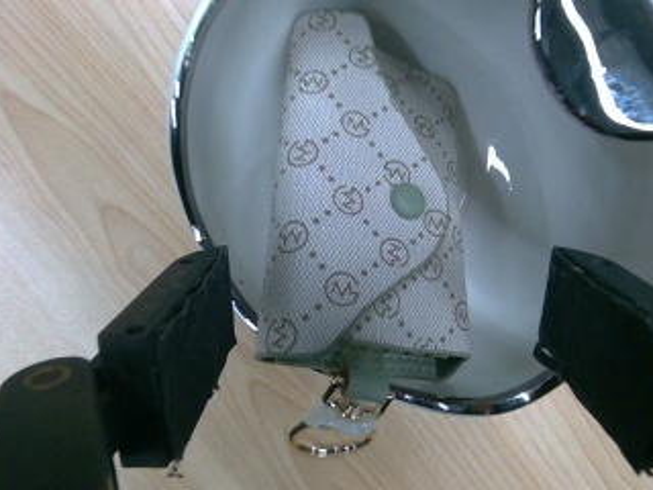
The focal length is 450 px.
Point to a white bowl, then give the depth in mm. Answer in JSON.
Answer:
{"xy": [225, 123], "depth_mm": 126}

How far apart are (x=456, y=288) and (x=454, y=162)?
0.04 m

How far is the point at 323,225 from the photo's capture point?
0.371 feet

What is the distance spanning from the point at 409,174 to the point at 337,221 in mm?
27

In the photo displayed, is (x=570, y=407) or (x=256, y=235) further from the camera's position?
(x=570, y=407)

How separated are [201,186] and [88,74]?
10.2 cm

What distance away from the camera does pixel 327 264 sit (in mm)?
109

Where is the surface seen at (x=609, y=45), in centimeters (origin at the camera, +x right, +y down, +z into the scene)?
(5.1, -3.6, 7.7)

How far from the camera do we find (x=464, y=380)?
0.12 metres

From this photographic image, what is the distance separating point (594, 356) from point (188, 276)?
0.246 feet

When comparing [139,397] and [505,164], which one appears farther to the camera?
[505,164]

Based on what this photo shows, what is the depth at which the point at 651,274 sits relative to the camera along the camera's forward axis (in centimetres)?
10.3

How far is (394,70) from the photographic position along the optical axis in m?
0.15

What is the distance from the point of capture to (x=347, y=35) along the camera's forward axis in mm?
135

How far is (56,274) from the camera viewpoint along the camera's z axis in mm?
190

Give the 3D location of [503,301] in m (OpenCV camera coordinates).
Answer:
(0.057, 0.018, 0.140)

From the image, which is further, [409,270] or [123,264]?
[123,264]

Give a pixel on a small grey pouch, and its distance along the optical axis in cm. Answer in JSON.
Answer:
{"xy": [362, 215], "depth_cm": 11.7}

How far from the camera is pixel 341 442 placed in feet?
0.68
